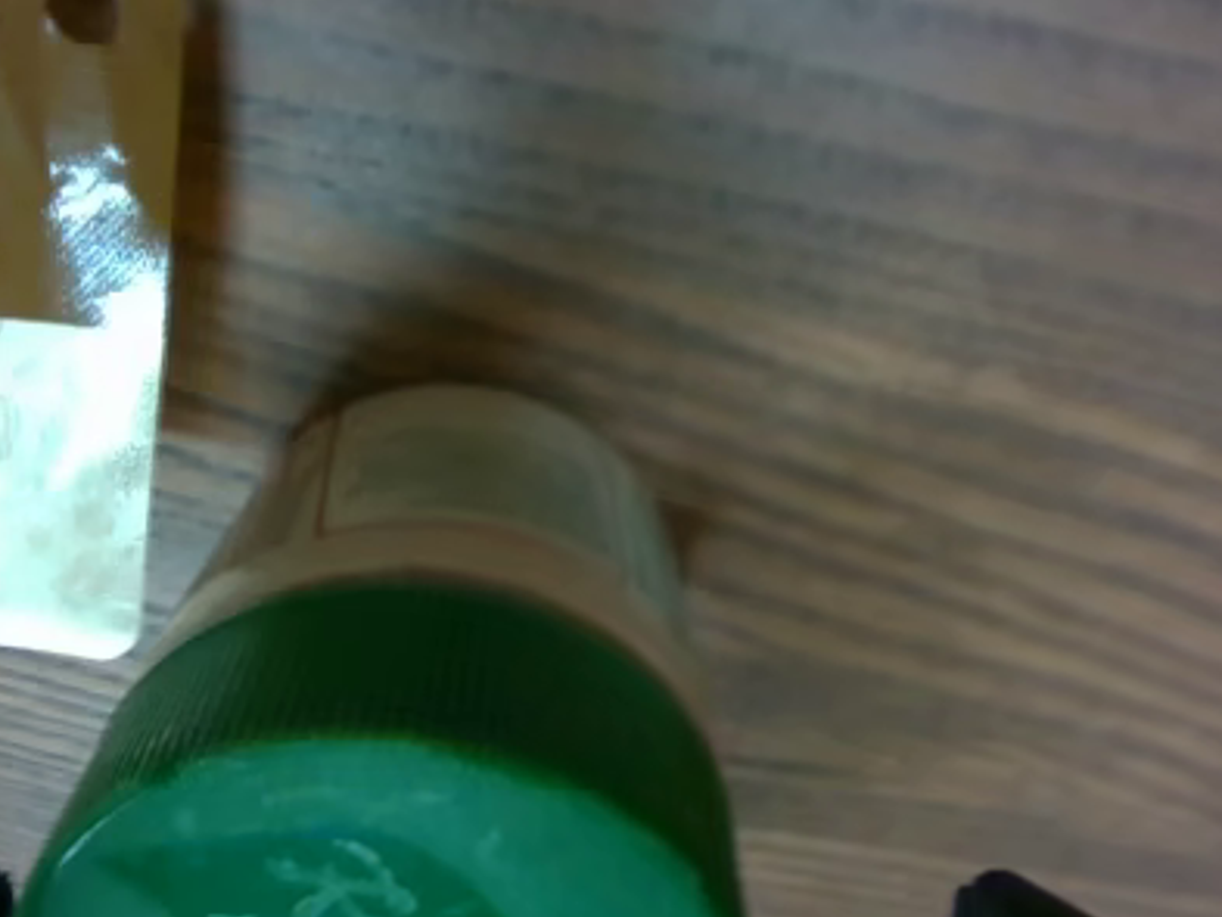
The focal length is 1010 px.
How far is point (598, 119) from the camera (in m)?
0.131
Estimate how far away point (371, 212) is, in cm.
13.7
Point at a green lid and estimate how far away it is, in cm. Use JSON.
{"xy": [380, 899], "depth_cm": 7.7}
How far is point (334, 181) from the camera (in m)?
0.136
